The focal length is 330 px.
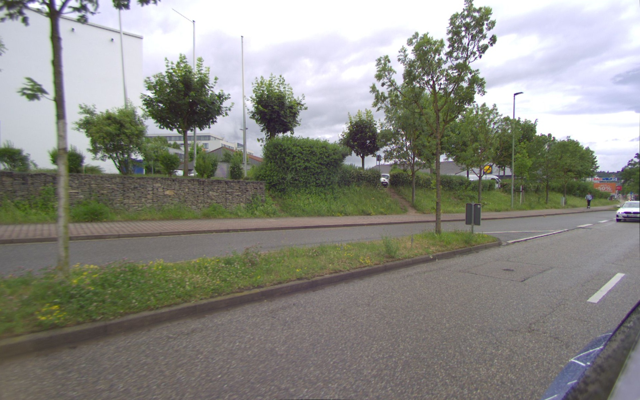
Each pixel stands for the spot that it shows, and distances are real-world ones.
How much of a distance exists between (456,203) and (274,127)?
17.1m

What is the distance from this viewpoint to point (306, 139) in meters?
17.8

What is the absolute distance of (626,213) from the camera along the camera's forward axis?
76.4ft

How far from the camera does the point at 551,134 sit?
3925 centimetres

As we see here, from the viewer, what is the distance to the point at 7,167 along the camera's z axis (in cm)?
1153

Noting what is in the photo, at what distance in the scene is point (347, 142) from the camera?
23873mm

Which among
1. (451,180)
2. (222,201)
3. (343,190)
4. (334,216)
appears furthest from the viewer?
(451,180)

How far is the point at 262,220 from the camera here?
13178 millimetres

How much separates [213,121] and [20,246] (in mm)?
10661

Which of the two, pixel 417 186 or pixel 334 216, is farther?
pixel 417 186

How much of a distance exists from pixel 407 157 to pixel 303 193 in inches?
389

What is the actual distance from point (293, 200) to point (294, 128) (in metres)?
4.32

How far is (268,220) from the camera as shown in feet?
43.4

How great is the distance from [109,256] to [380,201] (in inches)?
664

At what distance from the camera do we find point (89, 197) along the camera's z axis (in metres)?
11.5

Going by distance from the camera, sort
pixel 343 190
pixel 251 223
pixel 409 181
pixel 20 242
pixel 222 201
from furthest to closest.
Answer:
pixel 409 181, pixel 343 190, pixel 222 201, pixel 251 223, pixel 20 242

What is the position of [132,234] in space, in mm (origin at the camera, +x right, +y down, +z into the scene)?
(-4796, 955, 8668)

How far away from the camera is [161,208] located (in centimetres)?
1262

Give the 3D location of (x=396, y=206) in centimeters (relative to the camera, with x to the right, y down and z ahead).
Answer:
(509, 61, 2086)

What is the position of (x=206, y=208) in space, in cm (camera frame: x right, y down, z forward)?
(-455, 48, 1376)

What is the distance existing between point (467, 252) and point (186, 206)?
10465 millimetres

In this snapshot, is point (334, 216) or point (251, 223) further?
point (334, 216)
